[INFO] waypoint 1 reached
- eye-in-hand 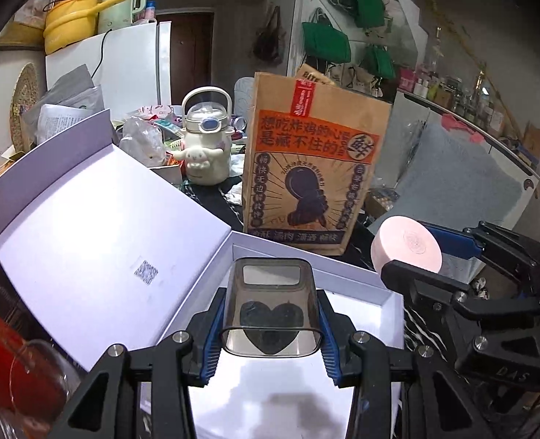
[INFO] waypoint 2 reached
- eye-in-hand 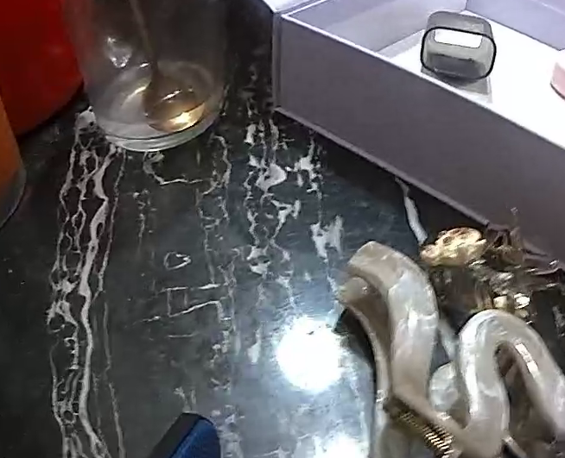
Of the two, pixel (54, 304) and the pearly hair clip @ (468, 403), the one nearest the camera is the pearly hair clip @ (468, 403).
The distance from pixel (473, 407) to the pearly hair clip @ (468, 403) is 0.2 centimetres.
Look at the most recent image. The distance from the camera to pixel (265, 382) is 18.3 centimetres.
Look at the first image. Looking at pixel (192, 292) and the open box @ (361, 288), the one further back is the open box @ (361, 288).
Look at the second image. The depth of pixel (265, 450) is 16.5 centimetres.
